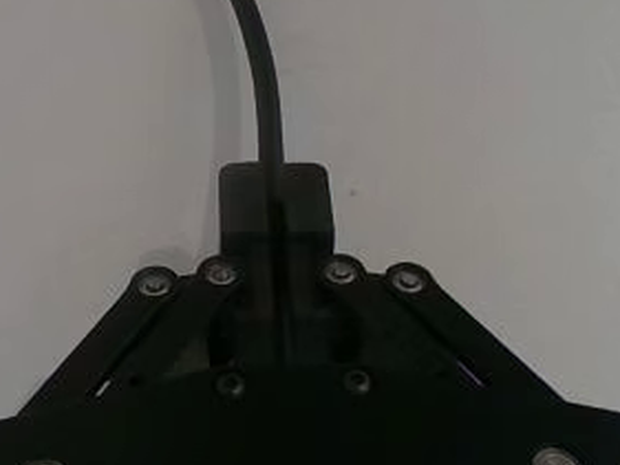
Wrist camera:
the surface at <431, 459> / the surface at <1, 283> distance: 13 centimeters.
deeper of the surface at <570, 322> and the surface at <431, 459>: The surface at <570, 322>.
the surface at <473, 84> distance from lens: 22 centimeters.
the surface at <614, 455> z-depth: 12 centimeters.
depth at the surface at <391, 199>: 21 centimeters.
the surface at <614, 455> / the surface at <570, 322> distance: 9 centimeters.
